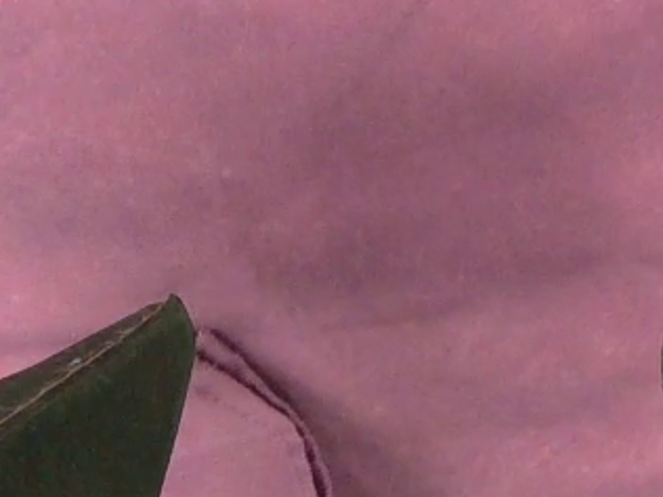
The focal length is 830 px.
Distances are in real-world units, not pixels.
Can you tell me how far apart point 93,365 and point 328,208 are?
6.8 cm

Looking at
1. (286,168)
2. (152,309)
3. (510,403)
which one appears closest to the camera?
(152,309)

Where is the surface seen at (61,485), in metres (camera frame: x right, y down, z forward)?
(-0.032, 0.028, 0.103)

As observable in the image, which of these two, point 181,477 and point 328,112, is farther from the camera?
point 181,477

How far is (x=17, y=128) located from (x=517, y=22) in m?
0.10

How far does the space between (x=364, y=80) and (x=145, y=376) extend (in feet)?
0.21

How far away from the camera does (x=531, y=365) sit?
185mm

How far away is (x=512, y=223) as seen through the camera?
161 mm

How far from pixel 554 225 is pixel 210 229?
0.07m

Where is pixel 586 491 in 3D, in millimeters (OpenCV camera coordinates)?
(66, 63, 209)

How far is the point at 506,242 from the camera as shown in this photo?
0.17 meters

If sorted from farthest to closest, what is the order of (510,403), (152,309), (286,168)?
(510,403) > (286,168) > (152,309)

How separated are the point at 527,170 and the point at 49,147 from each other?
0.315 feet

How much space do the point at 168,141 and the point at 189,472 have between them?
0.10 meters

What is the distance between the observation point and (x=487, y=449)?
0.673ft

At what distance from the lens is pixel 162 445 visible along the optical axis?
0.14 meters

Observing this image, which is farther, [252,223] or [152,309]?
[252,223]

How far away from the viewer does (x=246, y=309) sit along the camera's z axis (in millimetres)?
191

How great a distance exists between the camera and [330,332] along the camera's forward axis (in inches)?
7.50

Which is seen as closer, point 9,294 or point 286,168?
point 286,168

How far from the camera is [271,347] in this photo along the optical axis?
0.20m

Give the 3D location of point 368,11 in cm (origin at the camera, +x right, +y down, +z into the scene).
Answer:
(0.6, -4.1, 14.0)

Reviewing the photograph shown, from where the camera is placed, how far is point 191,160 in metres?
0.17
